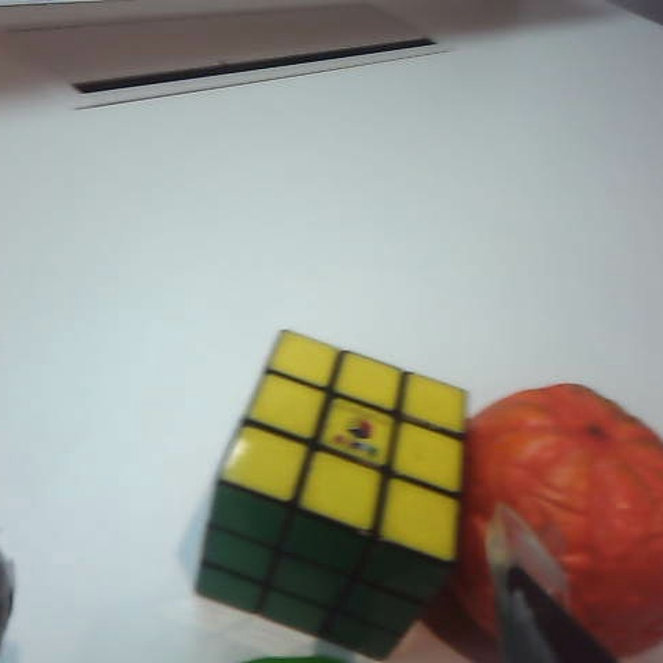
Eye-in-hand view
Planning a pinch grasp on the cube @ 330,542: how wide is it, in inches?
Maybe 2.2 inches.
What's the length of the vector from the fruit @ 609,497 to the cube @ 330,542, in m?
Just about 0.066 metres.
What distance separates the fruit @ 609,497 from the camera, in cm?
14.7 centimetres from the camera.
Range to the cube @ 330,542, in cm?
14.3 centimetres or so.
